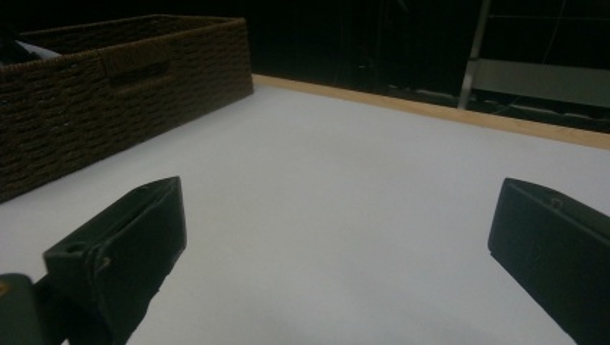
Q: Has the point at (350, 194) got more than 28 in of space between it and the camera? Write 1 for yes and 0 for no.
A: 0
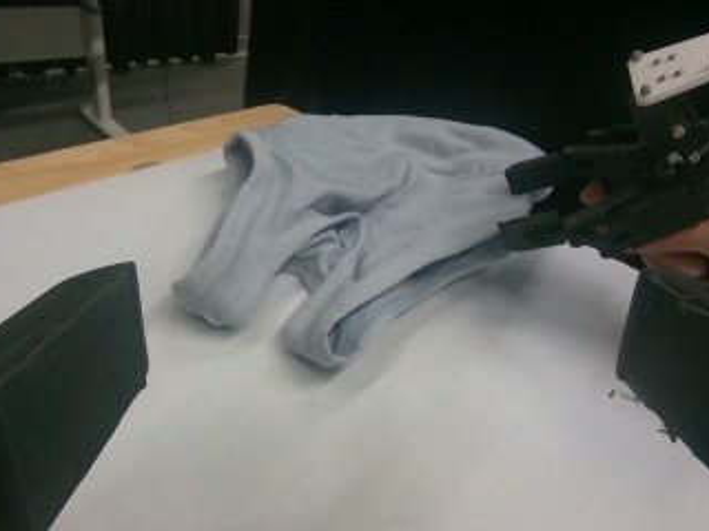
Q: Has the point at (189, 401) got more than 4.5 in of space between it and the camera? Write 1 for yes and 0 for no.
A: 1
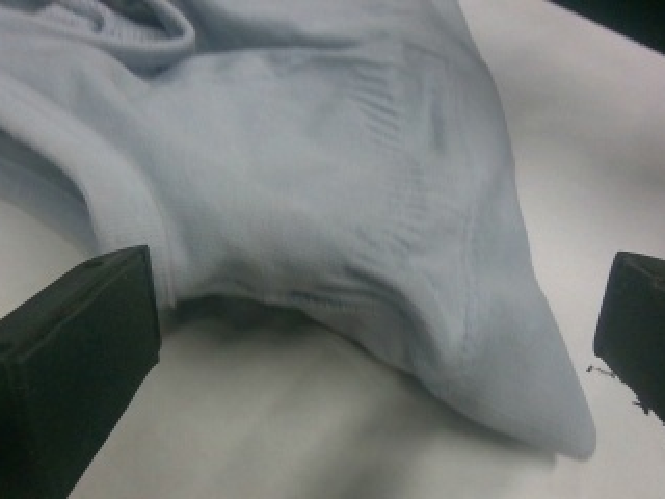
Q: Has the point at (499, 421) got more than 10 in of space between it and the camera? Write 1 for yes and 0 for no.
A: 0
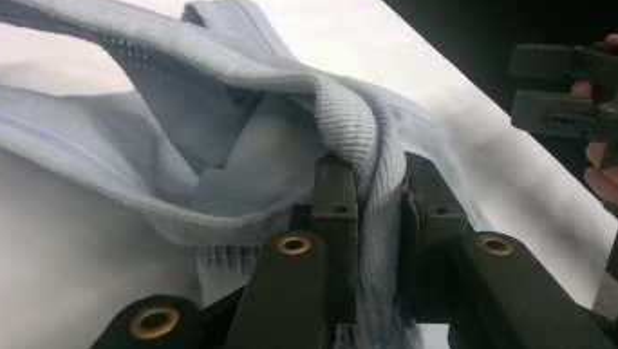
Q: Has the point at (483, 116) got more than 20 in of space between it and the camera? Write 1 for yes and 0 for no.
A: 0
